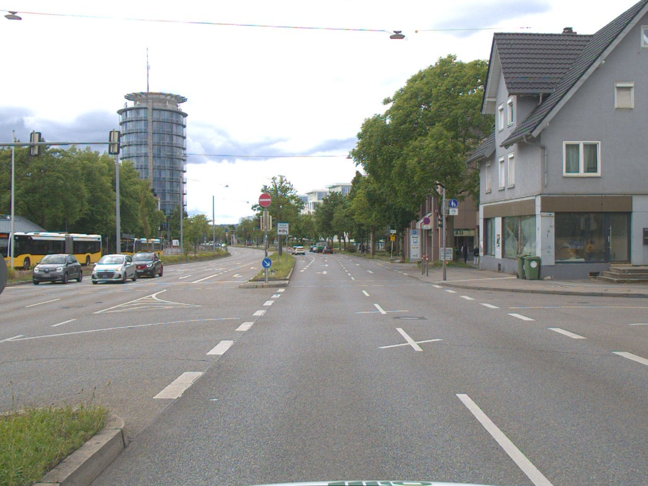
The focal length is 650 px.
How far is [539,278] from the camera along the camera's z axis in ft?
93.8

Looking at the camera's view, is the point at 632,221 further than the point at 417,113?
No

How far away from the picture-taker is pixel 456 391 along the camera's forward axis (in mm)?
7001

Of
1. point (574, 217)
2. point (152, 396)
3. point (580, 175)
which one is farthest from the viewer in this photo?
point (574, 217)

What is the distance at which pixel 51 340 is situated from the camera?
1179 centimetres

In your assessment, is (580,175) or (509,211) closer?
(580,175)

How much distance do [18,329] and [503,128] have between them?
26.9m

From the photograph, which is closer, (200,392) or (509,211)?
(200,392)

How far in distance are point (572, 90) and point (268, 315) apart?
18883mm

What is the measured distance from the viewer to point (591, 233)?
3279 centimetres

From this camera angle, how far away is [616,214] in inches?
1202

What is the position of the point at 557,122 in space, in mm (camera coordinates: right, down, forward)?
(10329, -5056, 28519)

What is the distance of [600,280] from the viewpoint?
2721 cm

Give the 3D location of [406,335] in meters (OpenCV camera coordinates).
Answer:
(1.50, 1.59, 11.85)

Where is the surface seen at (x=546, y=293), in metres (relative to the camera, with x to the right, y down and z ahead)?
(7.68, 1.65, 22.39)

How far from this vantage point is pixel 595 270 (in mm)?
28045

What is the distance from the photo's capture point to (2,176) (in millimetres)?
74928

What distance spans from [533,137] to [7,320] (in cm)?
2287

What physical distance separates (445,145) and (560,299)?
78.8 feet

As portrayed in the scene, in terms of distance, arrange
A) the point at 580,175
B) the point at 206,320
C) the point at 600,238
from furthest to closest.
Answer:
1. the point at 600,238
2. the point at 580,175
3. the point at 206,320

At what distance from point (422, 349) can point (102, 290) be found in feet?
69.6

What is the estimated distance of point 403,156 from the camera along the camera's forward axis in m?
45.6

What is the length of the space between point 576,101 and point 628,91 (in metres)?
2.38
